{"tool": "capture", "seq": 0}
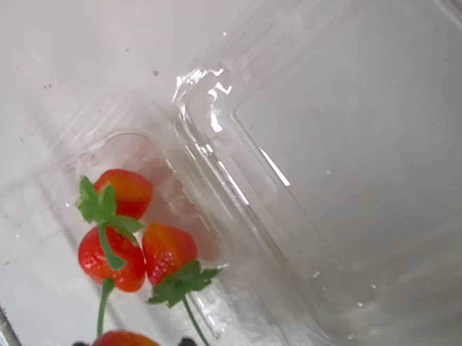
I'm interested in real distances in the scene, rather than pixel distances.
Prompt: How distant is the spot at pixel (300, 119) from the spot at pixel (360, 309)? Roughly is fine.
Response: 6 cm

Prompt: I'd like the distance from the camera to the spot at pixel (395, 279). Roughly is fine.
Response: 14 cm

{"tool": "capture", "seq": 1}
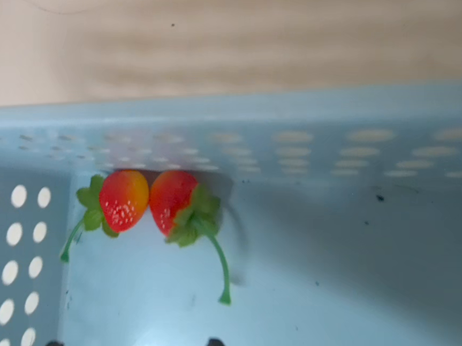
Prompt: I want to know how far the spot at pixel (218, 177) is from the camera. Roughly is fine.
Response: 16 cm

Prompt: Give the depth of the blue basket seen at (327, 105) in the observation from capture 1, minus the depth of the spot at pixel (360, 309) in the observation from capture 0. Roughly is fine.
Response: -6 cm

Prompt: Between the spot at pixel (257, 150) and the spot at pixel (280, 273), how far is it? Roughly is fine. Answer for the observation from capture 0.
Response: 4 cm

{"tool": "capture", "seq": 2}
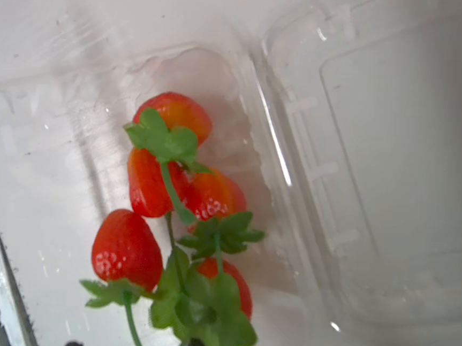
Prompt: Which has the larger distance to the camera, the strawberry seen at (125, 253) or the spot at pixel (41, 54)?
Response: the spot at pixel (41, 54)

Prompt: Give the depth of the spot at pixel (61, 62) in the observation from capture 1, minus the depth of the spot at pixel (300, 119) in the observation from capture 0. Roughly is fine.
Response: 4 cm

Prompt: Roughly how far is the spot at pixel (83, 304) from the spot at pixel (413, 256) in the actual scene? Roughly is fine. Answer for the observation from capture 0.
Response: 13 cm

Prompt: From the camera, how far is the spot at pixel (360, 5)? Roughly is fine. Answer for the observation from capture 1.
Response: 16 cm

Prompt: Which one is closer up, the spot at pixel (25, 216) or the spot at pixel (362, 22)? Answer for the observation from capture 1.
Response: the spot at pixel (25, 216)

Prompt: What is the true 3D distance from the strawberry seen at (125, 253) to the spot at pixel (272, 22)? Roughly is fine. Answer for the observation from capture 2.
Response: 9 cm

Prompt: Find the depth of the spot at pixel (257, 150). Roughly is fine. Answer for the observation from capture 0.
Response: 14 cm

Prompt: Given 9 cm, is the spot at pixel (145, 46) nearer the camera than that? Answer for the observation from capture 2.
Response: nope

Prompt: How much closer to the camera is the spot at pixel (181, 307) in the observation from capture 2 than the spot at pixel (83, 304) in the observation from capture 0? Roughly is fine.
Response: 4 cm

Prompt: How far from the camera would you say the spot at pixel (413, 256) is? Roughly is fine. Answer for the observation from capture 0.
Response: 14 cm

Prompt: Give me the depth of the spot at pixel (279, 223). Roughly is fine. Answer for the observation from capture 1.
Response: 16 cm

